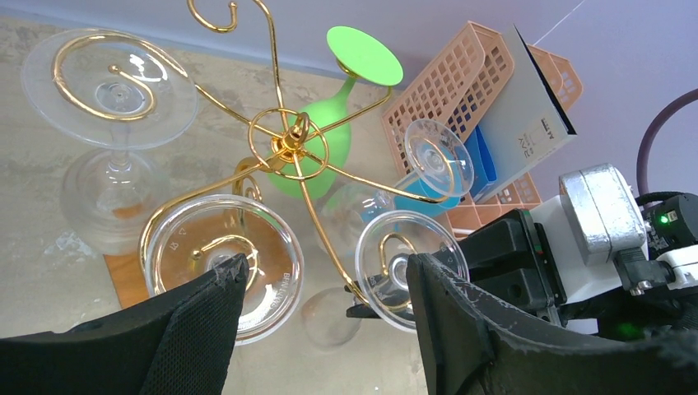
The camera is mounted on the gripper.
What is the range offset of point (546, 144) behind point (58, 68) in mm? A rough figure will do.
approximately 393 mm

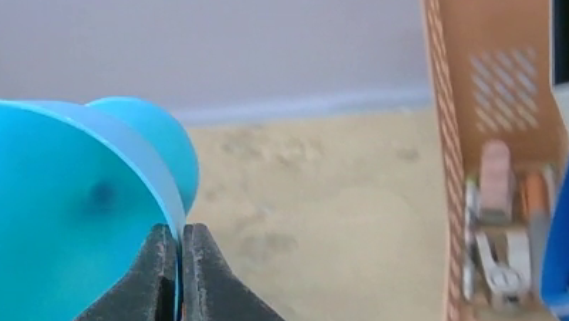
What is the range offset of point (276, 93) behind point (107, 118) in mm? A rough figure will do.
approximately 633 mm

